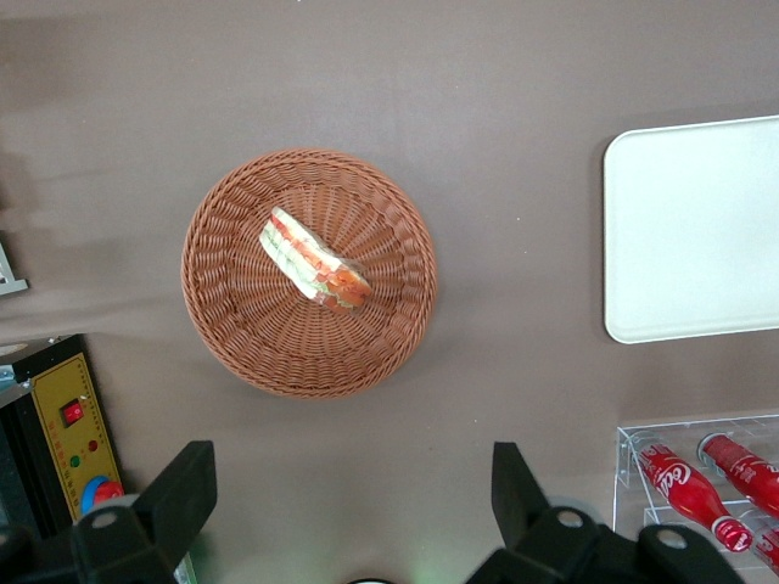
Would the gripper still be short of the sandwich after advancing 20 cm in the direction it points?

yes

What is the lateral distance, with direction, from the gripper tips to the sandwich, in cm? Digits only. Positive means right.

-6.4

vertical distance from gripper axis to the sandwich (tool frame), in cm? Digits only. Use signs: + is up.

+3.7

